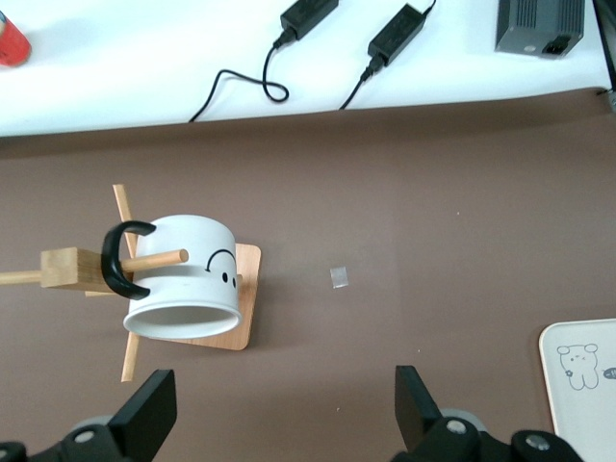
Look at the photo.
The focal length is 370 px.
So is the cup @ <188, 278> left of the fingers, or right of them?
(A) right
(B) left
B

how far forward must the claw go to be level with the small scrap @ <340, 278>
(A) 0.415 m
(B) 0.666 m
A

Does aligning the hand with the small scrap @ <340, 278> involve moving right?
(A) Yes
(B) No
A

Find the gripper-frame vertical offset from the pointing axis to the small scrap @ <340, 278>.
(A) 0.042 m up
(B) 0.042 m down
B

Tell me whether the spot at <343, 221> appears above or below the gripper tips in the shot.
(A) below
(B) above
B

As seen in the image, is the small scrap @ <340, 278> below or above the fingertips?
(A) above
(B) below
A

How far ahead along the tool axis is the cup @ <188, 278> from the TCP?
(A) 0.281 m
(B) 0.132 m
B

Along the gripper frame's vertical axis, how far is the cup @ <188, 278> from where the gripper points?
0.016 m up.

